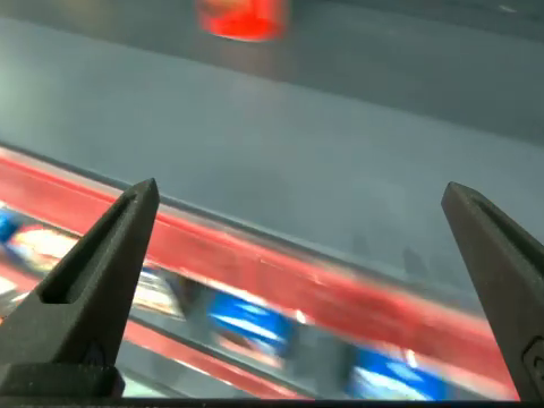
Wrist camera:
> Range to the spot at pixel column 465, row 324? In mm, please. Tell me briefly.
The camera is 171 millimeters from the spot at pixel column 465, row 324.
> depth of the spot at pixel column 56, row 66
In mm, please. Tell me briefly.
About 280 millimeters.
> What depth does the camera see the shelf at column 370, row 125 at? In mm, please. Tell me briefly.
It's roughly 242 millimeters from the lens.
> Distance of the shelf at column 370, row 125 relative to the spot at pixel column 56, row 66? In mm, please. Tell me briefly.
Roughly 237 millimeters in a straight line.
